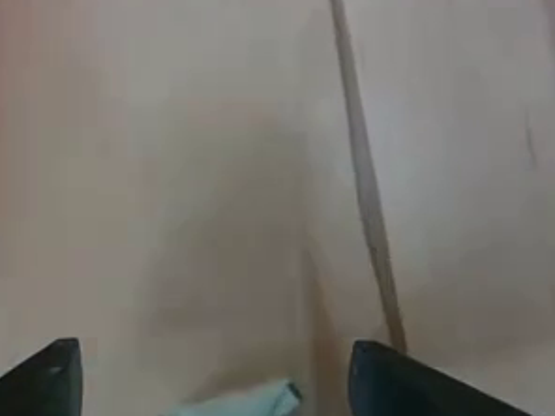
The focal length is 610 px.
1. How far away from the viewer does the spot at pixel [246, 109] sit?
0.113 meters
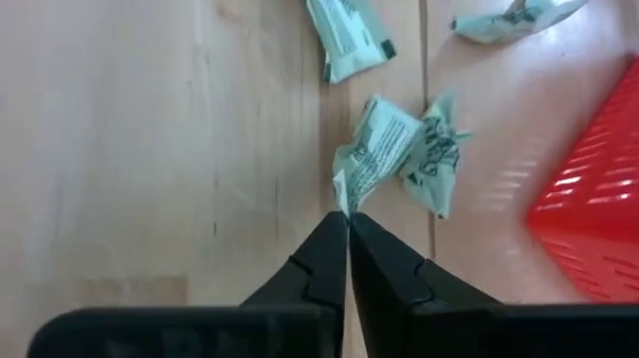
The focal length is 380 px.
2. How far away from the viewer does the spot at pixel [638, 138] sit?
0.134 meters
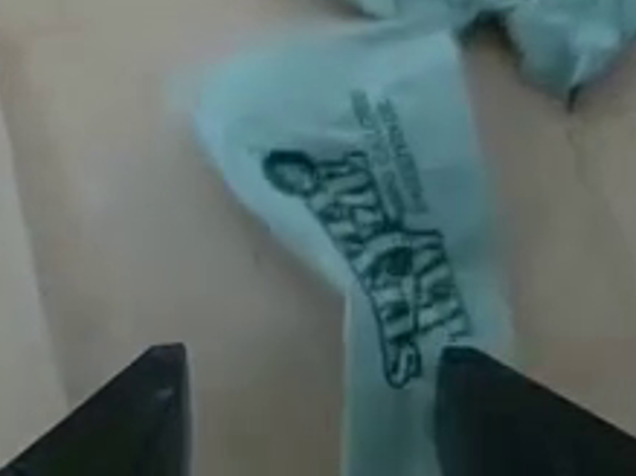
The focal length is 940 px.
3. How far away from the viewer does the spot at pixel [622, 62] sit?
0.132 meters
